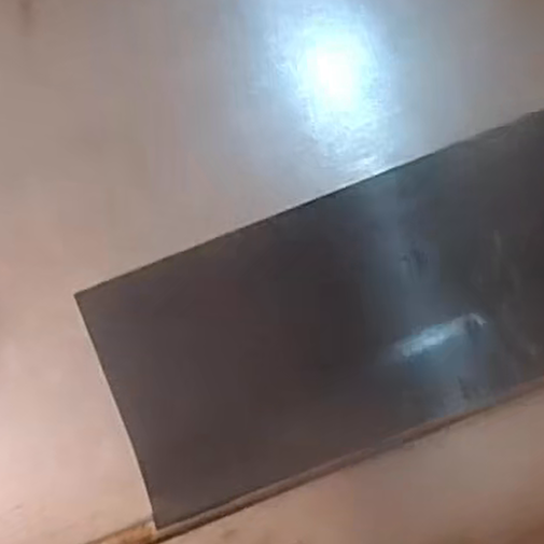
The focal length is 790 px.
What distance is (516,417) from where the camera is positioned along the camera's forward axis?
0.513 meters

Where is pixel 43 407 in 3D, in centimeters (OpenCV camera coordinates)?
(-15.4, 9.4, 55.1)

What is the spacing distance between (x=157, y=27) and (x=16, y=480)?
12.86 inches

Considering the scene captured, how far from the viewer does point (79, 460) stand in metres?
0.542

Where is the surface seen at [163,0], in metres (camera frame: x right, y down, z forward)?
(-0.073, -0.185, 0.577)

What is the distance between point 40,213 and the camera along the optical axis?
563 millimetres

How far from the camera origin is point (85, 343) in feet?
1.816

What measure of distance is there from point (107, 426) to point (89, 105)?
222 mm

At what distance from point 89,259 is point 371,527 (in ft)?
0.869

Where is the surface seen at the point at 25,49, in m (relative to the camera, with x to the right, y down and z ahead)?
(-0.169, -0.152, 0.587)

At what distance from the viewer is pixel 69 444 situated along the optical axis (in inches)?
21.47

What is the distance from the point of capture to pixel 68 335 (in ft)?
1.809

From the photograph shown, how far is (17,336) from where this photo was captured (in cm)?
55.7

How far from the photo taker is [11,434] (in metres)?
0.553

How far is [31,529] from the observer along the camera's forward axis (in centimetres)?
54.5
